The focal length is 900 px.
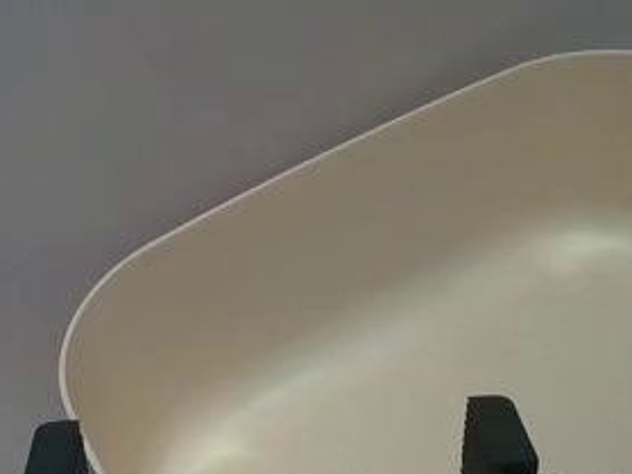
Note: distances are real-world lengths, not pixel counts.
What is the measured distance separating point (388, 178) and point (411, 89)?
0.034 meters

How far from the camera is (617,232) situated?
0.363 m

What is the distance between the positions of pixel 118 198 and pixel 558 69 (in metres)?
0.164

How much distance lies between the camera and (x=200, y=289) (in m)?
0.265

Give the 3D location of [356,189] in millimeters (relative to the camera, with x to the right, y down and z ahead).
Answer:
(12, -15, 289)

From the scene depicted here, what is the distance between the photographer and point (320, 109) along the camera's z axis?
11.24 inches

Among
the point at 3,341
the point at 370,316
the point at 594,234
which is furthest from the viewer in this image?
the point at 594,234

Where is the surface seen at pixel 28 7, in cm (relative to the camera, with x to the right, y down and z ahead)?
(-6.7, -5.3, 20.3)

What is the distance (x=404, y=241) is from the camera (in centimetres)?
31.6

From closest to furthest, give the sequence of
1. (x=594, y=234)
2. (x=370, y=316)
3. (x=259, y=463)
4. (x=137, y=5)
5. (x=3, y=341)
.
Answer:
(x=137, y=5)
(x=3, y=341)
(x=259, y=463)
(x=370, y=316)
(x=594, y=234)

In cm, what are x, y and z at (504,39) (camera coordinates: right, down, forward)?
(6.6, -6.9, 32.6)

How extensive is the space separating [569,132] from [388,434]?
134mm

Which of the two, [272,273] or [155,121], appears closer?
[155,121]

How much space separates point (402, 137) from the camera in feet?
0.954

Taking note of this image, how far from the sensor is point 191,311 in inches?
10.46

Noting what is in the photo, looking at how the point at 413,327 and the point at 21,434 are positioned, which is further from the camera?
the point at 413,327

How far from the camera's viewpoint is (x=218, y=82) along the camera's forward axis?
0.253 m

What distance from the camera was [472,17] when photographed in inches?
12.08

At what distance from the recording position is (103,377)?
24.3 cm

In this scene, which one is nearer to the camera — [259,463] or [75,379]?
[75,379]

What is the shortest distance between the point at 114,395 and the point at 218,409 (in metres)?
0.046

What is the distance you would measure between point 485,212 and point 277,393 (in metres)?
0.104
